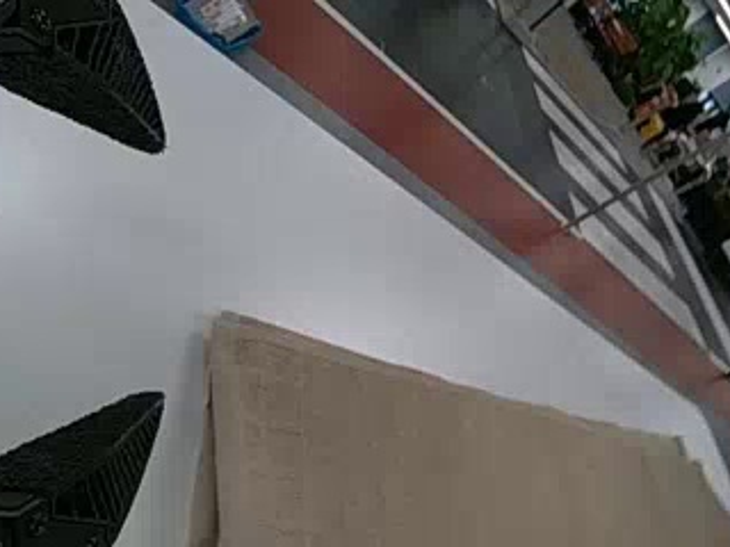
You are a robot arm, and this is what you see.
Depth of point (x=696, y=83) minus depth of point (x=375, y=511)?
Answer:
697 cm
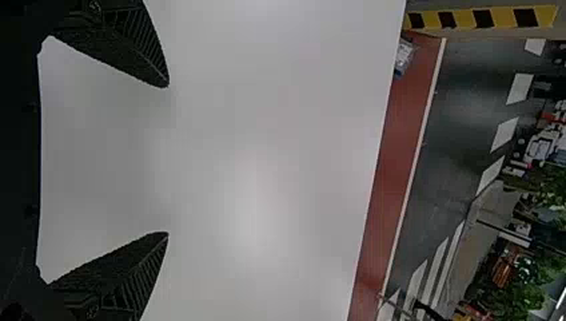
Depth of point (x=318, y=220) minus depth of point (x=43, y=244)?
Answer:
24 cm
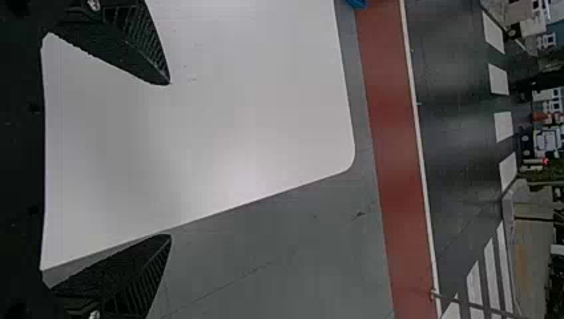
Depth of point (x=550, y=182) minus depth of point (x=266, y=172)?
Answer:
643 cm
